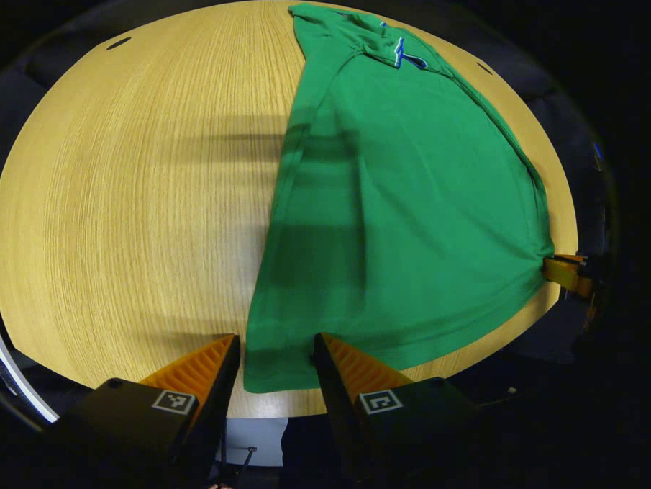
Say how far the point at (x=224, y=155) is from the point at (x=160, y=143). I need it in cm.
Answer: 5.8 cm
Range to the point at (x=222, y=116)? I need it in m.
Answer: 0.137 m
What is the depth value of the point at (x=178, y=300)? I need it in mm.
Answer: 130 mm
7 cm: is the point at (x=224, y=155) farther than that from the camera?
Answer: Yes
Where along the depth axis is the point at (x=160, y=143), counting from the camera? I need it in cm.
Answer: 12.7 cm
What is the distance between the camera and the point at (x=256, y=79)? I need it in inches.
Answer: 5.7 in
